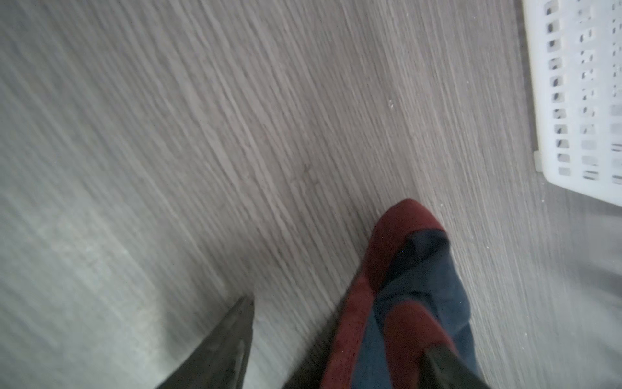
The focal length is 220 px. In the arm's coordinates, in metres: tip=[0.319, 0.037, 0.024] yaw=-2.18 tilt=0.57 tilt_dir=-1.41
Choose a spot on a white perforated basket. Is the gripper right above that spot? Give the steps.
White perforated basket: pixel (573, 29)
Going straight down, the gripper lands at: (300, 293)
Error right in the picture ~ 0.168 m
Error up in the picture ~ 0.140 m
Picture right, in the arm's axes = (cos(yaw), sin(yaw)) = (cos(-2.18), sin(-2.18)) = (-0.572, -0.820)
Picture up, in the arm's axes = (-sin(yaw), cos(yaw)) = (0.820, -0.572)
Move = error right * picture right + error up * picture up = 0.168 * (-0.572, -0.820) + 0.140 * (0.820, -0.572) = (0.019, -0.218) m
New position = tip + move = (0.319, 0.037) + (0.019, -0.218) = (0.338, -0.181) m
Distance to move = sqrt(0.019**2 + (-0.218)**2) = 0.219 m
Lined up (within 0.02 m)? 0.219 >= 0.02, so no
